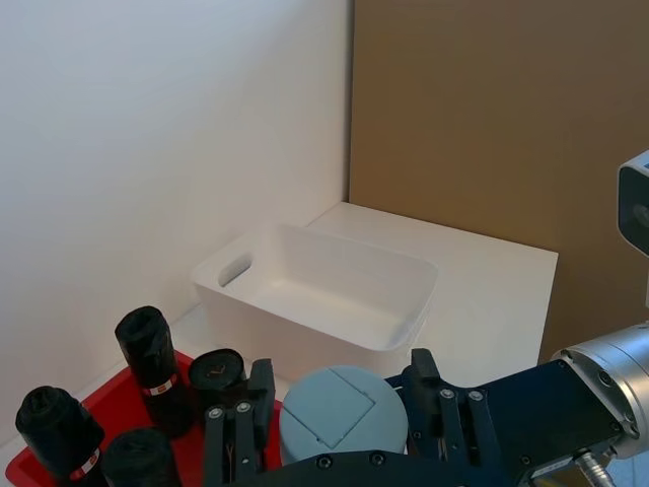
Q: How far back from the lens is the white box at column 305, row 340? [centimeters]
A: 44.8 cm.
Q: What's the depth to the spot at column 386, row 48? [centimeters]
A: 78.7 cm.
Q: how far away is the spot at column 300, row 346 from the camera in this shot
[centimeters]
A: 45.8 cm.
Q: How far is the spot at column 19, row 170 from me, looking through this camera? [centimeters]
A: 38.7 cm.
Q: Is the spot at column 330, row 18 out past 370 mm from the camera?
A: Yes.
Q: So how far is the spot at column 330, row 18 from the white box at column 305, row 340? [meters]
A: 0.621 m.
